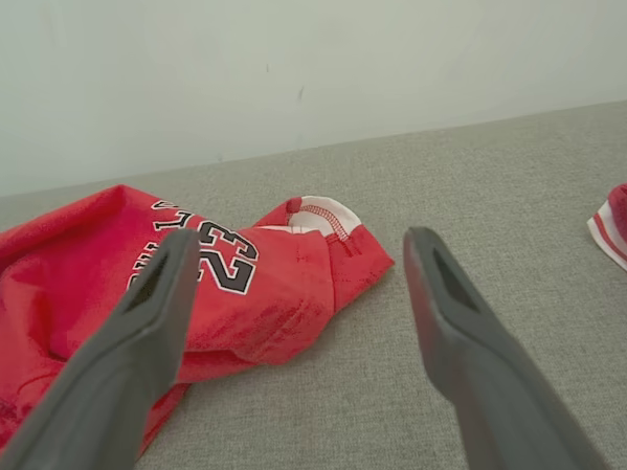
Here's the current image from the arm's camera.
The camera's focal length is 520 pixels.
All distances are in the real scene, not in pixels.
[INFO] the spot at <177, 332> → the spot at <486, 249> length: 24 centimeters.
[INFO] distance the spot at <538, 287> to the spot at <362, 147>: 21 centimeters.
[INFO] range to the spot at <466, 227>: 31 centimeters.
[INFO] distance between the spot at <168, 57> and the spot at <466, 227>: 40 centimeters.
[INFO] the spot at <486, 249> distance from lens: 29 centimeters.
[INFO] the spot at <177, 332> camera distance: 9 centimeters.
[INFO] depth at the spot at <401, 116>: 59 centimeters.
[INFO] the spot at <168, 57> depth (from camera): 56 centimeters.
